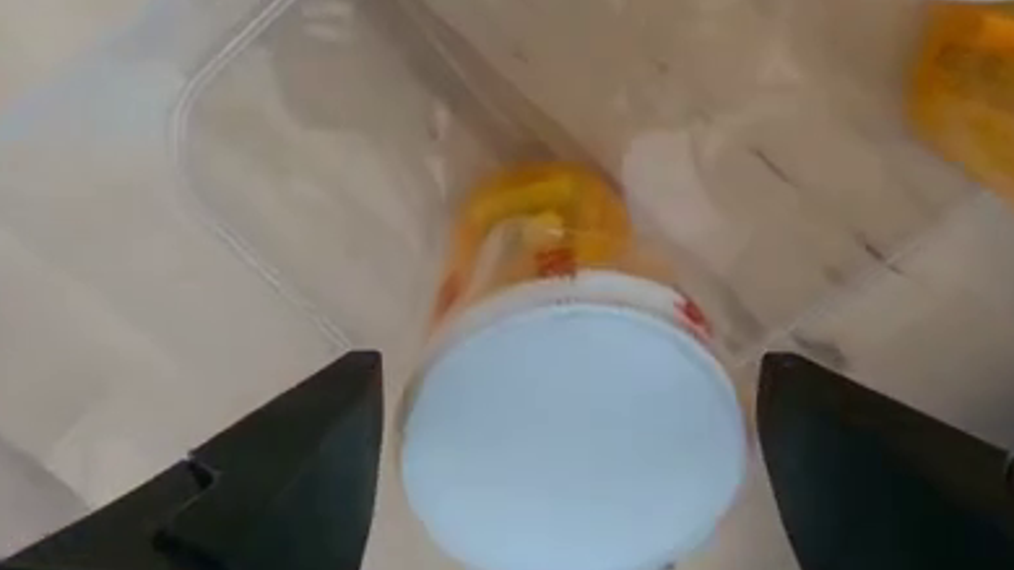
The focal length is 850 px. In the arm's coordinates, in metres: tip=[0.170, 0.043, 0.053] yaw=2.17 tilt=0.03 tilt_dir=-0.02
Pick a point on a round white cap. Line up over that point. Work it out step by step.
Round white cap: at (573, 430)
Going straight down, the gripper lands at: (583, 384)
Error right in the image ≈ -0.002 m
Error up in the image ≈ -0.002 m
Image right, in the arm's axes = (cos(yaw), sin(yaw)) = (cos(2.17), sin(2.17)) = (-0.564, 0.826)
Image up, in the arm's axes = (-sin(yaw), cos(yaw)) = (-0.826, -0.564)
Move = error right · image right + error up · image up = -0.002 · (-0.564, 0.826) + (-0.002) · (-0.826, -0.564) = (0.003, -0.001) m
Goal = tip + move = (0.170, 0.043) + (0.003, -0.001) = (0.173, 0.042) m
Length of the move = √(0.003² + (-0.001)²) = 0.003 m
Lined up before the move (within 0.02 m)? 0.003 < 0.02, so yes
